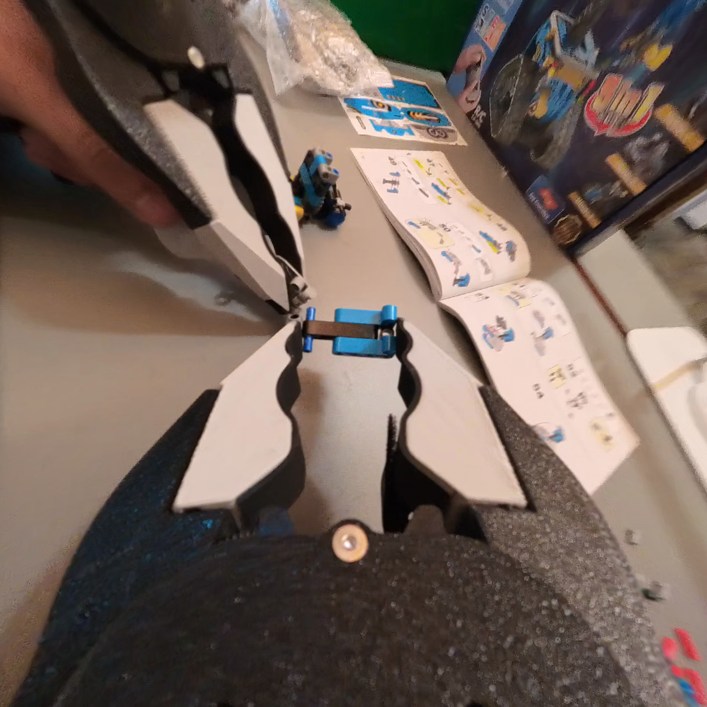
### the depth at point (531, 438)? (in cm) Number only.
7.5

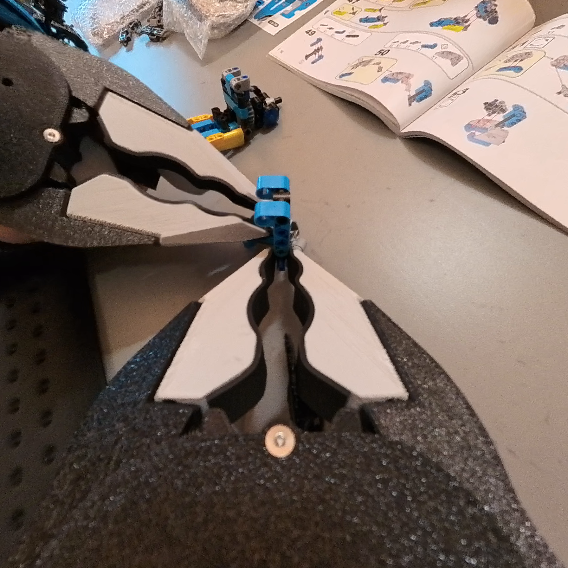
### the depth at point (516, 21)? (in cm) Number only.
18.0

